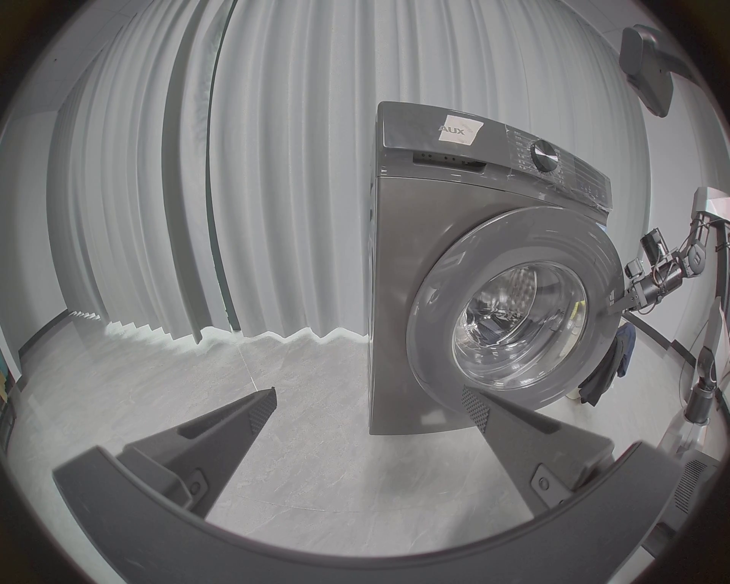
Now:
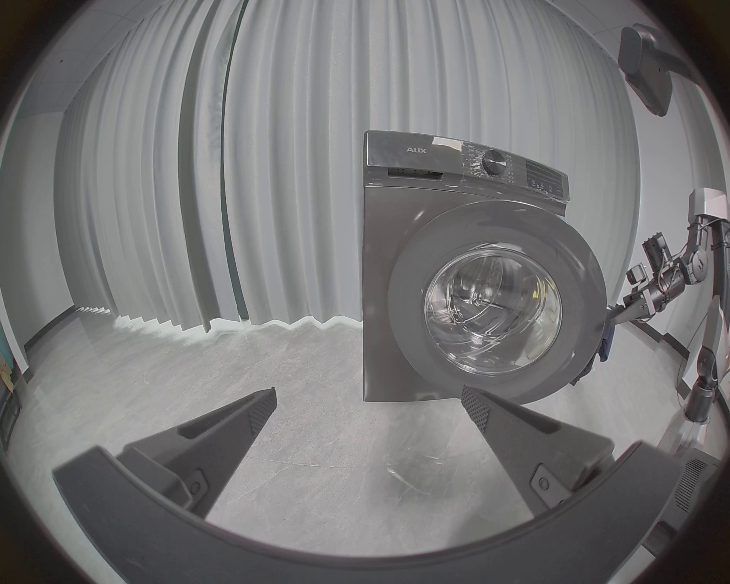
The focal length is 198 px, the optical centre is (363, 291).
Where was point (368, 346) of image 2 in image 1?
[379, 381]
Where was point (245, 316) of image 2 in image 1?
[237, 327]
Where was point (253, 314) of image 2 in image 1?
[245, 325]
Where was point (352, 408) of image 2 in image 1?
[356, 442]
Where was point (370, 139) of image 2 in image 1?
[387, 113]
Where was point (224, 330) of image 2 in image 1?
[216, 339]
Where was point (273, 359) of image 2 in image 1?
[266, 379]
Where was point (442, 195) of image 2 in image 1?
[484, 194]
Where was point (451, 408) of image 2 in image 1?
[467, 440]
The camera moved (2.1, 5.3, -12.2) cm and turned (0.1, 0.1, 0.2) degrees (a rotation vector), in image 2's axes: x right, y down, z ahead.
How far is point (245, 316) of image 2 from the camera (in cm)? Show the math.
Match in image 1: (237, 327)
Lens distortion: too large to triangulate
Depth by eye ≈ 110.1 cm
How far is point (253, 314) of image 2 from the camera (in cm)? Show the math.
Match in image 1: (245, 325)
Lens distortion: too large to triangulate
Depth by eye ≈ 107.1 cm
